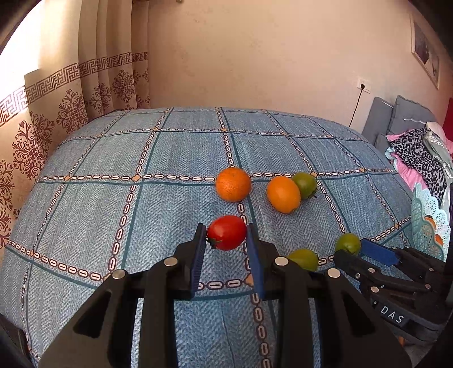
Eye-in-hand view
The red tomato or the blue patterned bedspread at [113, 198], farther from camera?
1) the blue patterned bedspread
2) the red tomato
=> 1)
Edge to edge, how wide is the red tomato?
1) 6 centimeters
2) 3 centimeters
=> 2)
